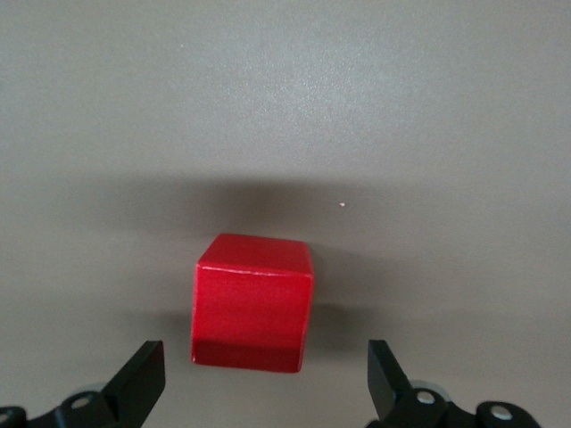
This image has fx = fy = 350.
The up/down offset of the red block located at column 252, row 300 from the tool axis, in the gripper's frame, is 1.1 inches up.
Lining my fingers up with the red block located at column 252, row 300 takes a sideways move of 0.2 inches to the left.
